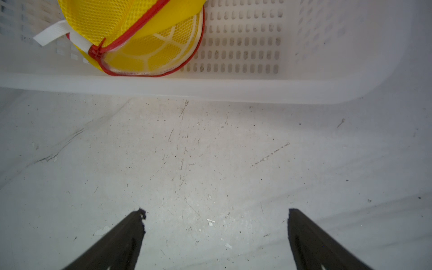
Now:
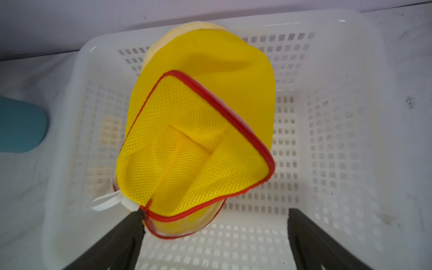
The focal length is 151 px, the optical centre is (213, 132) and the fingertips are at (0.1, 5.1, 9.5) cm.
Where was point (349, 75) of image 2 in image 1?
out of view
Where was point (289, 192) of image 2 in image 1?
[270, 47]
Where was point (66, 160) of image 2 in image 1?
out of view
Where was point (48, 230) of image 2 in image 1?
out of view
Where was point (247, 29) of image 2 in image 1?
out of view
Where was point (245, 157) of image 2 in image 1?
out of view
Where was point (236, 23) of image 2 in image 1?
out of view
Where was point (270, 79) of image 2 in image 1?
out of view
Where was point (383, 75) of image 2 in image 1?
out of view
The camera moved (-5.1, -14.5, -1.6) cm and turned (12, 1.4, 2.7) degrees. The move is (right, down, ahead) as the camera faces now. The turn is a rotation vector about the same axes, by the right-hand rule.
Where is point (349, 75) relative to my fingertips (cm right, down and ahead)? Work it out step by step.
Same point in image 1: out of view, so can't triangulate
Depth by eye ≈ 16.6 cm
Right of the camera ≈ 15.0 cm
Down from the camera ≈ -5.7 cm
Offset = (right, down, depth) - fingertips = (15.0, -5.7, 16.6) - (0.1, 5.1, 9.5) = (14.9, -10.8, 7.1) cm
If I closed now, would that point be between the fingertips? no
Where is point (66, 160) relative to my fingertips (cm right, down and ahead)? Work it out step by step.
Same point in image 1: out of view, so can't triangulate
Depth by eye ≈ 18.3 cm
Right of the camera ≈ -17.8 cm
Down from the camera ≈ 3.2 cm
Offset = (right, down, depth) - fingertips = (-17.8, 3.2, 18.3) - (0.1, 5.1, 9.5) = (-17.9, -1.9, 8.8) cm
If I closed now, would that point be between the fingertips? no
